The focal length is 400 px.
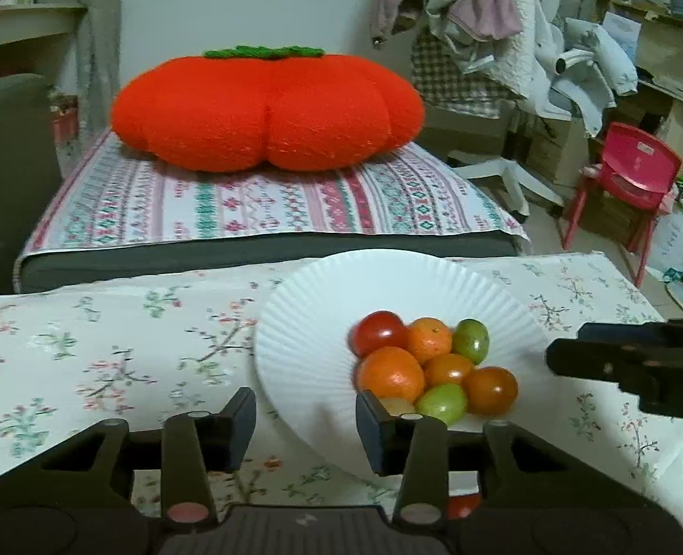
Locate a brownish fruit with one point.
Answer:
(395,405)

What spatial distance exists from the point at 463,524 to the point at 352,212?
0.337 metres

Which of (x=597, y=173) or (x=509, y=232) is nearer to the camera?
(x=509, y=232)

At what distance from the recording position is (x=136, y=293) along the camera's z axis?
285 mm

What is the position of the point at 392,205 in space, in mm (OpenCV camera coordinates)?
(52, -73, 393)

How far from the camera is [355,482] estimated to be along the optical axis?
0.202 m

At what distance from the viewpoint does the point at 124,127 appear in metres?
0.346

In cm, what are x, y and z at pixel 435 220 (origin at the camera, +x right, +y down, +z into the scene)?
(9.9, -6.1, 40.6)

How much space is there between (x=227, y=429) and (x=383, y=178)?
14.16 inches

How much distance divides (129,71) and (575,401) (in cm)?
197.6

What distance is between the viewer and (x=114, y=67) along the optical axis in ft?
4.456

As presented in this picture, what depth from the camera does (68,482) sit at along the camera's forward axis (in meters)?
0.054

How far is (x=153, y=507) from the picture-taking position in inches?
6.51

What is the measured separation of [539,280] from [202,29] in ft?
5.698

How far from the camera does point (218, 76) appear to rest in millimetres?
335

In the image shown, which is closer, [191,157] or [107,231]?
[107,231]

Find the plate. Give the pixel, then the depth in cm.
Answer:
(307, 337), 26.1 cm

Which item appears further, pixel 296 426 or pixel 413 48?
pixel 413 48

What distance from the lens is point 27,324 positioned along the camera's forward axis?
0.740 ft
